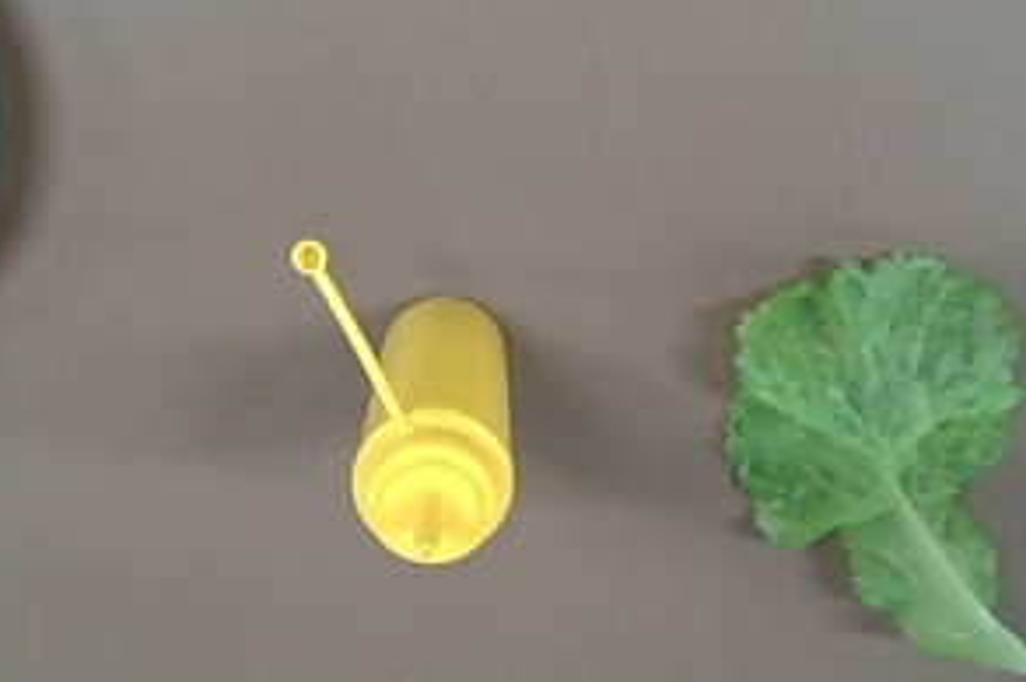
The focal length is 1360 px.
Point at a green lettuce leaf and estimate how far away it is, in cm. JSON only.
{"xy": [877, 400], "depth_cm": 51.3}
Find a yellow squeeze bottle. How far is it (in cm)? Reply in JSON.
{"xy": [435, 470], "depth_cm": 38.7}
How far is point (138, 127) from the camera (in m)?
0.519
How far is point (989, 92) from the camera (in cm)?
50.4
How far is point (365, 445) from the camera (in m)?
0.405
